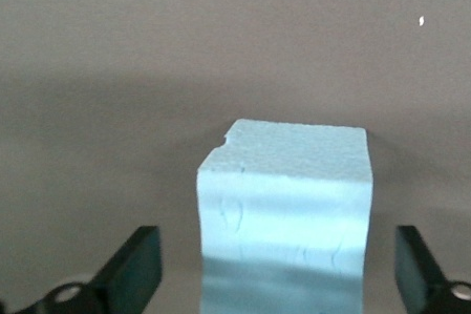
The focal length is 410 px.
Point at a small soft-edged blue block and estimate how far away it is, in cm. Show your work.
Pixel: (285, 190)
Opposite edges: (200, 224), (366, 237)
Apparent span = √((366 − 200)² + (237 − 224)²) = 167 px
Physical span ≈ 5.3 cm
Depth = focal length × physical span ÷ apparent span = 410 × 5.3 ÷ 167 = 13.0 cm
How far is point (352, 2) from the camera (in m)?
0.17
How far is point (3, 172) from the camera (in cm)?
20.2
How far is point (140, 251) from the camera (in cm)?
13.4
